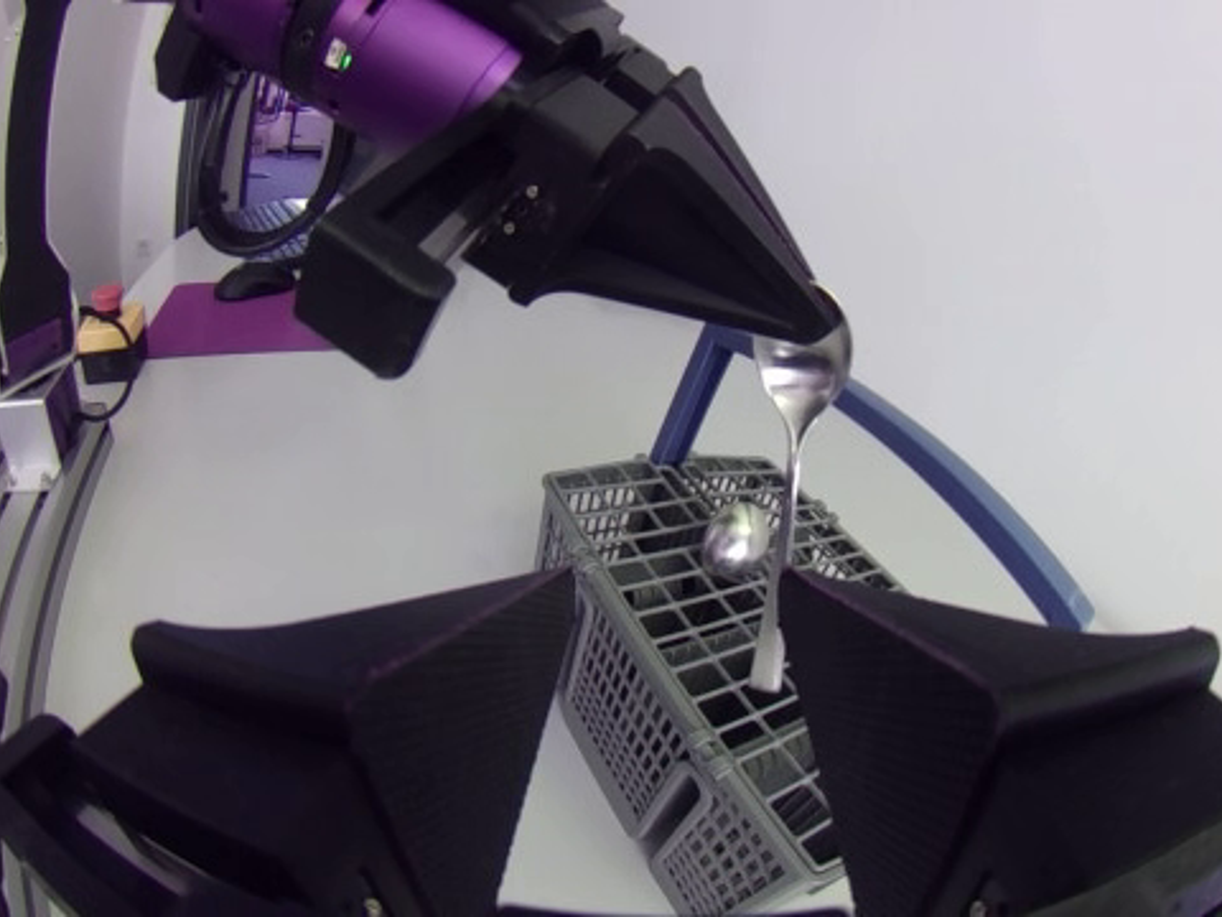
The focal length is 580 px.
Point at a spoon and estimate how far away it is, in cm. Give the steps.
Location: (739, 531)
Edges: (737, 503), (737, 576)
Size in pixels = 576 - 503 = 73 px
Real size ~ 3.2 cm
Distance from the camera = focal length * real size / size in pixels = 580 * 3.2 / 73 = 25.4 cm
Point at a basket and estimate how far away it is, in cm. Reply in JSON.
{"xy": [693, 742], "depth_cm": 17.3}
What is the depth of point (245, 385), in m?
0.45
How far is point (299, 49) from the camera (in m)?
0.09
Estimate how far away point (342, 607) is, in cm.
29.6
